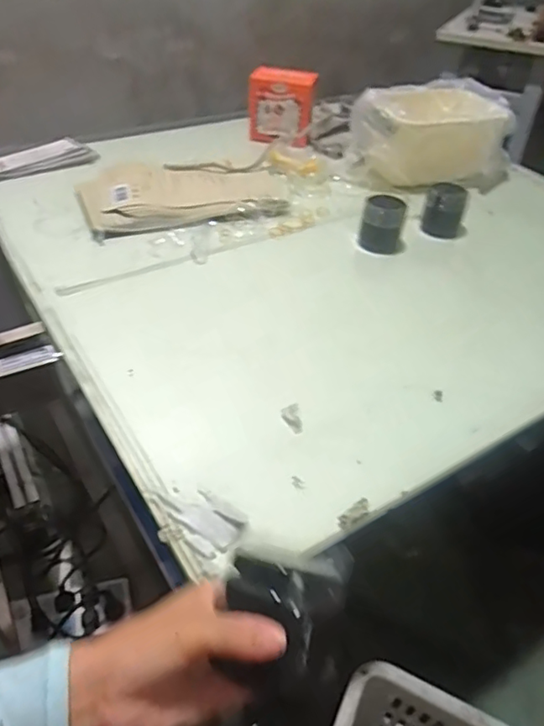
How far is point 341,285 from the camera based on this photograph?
81.3 cm

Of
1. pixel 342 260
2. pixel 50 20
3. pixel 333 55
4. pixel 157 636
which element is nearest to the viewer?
pixel 157 636

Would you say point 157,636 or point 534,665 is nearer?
point 157,636

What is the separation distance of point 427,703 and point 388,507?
0.278 meters

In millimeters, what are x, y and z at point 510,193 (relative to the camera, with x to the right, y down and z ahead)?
(435, -308, 1034)

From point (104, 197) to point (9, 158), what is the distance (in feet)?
0.790

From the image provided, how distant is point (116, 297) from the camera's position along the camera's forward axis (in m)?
0.751

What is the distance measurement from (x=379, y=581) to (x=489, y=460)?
317 mm

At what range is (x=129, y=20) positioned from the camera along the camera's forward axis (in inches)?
51.11

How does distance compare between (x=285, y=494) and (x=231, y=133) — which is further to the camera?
(x=231, y=133)

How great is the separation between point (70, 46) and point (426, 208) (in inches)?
35.19

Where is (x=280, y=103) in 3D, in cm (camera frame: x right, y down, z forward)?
(1.7, -49.4, 108.1)

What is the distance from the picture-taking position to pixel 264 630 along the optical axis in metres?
0.291

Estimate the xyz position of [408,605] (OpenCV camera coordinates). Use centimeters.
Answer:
(25.9, 45.9, 107.7)

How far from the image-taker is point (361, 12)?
1.511 m

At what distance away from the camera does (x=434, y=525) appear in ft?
3.549

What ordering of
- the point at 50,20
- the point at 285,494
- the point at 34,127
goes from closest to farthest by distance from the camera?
the point at 285,494
the point at 50,20
the point at 34,127

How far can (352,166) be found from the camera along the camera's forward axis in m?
1.030

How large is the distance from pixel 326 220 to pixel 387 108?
209 mm

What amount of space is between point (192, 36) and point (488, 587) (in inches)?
54.56

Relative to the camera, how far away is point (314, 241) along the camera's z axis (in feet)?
2.903

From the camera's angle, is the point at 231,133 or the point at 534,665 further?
the point at 231,133

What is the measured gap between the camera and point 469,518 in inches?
41.33
